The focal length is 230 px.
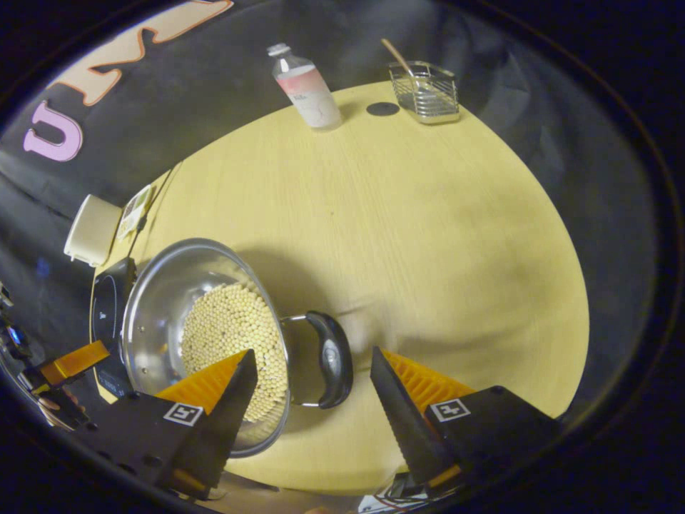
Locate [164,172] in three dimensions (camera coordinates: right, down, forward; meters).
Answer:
(-0.489, -0.281, 0.462)

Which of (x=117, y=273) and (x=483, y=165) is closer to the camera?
(x=483, y=165)

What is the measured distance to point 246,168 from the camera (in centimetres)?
34.4

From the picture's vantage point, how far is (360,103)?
33.1 centimetres

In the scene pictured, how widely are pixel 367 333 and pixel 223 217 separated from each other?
0.28 meters

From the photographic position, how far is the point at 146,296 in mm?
222

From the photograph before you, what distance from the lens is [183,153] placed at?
43.1 cm

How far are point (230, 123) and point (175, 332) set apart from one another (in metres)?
0.50

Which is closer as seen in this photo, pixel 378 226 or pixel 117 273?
pixel 378 226

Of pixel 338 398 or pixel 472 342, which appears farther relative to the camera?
pixel 472 342

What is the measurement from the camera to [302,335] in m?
0.22

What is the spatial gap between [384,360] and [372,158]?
0.855 ft

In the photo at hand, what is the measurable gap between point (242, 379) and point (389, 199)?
0.765 feet

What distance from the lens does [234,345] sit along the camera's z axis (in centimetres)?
22.8

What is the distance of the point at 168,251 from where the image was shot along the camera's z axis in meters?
0.22

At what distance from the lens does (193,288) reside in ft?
0.84

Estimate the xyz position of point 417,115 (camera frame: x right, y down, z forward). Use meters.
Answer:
(0.114, -0.227, 0.257)

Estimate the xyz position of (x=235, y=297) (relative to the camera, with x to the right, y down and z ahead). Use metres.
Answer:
(-0.128, 0.055, 0.251)

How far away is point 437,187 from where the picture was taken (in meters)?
0.23

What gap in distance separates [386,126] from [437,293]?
10.74 inches

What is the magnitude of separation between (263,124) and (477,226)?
17.79 inches

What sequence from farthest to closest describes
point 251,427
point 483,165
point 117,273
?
point 117,273
point 483,165
point 251,427

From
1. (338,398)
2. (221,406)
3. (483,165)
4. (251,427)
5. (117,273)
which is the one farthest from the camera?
(117,273)
